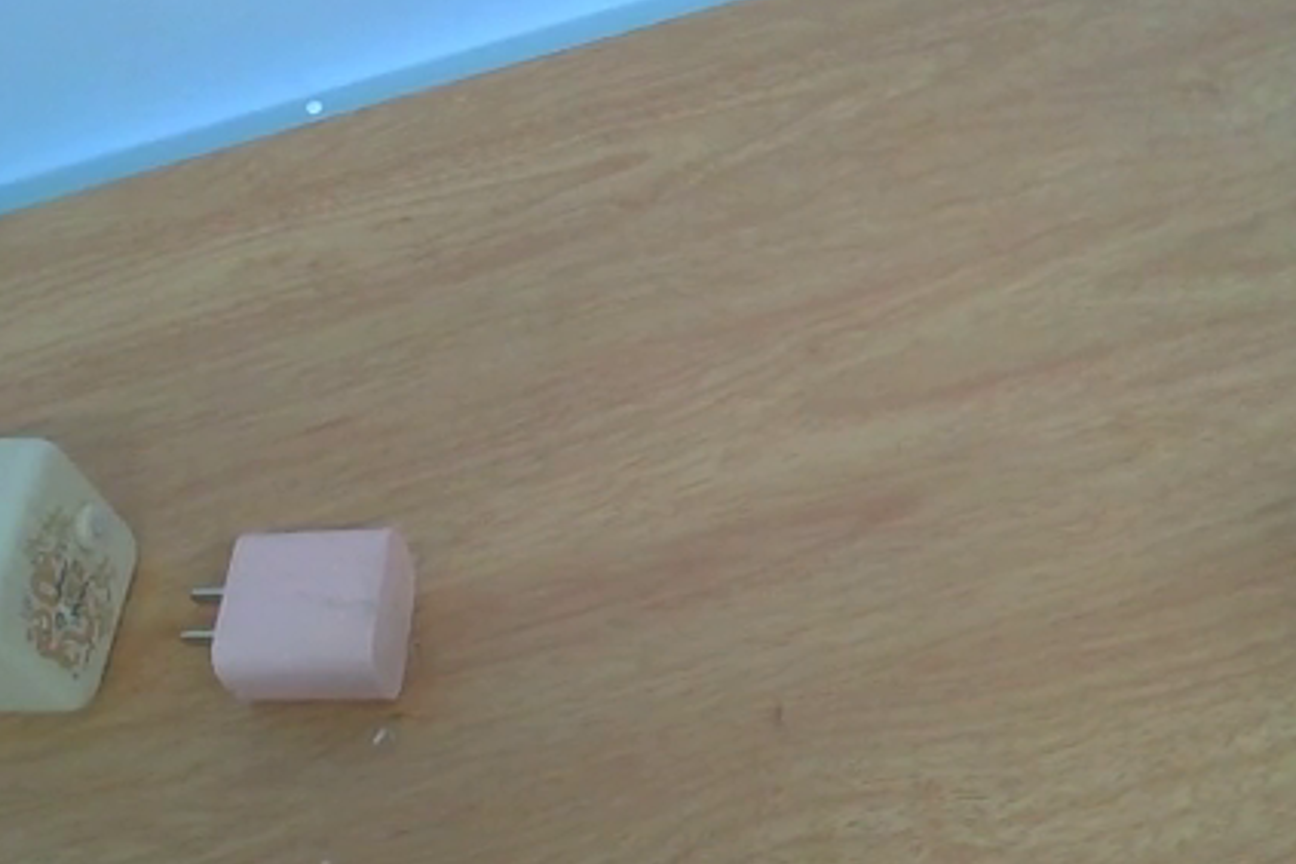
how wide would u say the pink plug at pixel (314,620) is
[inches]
1.8in.
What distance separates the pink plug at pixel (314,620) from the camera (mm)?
295mm.
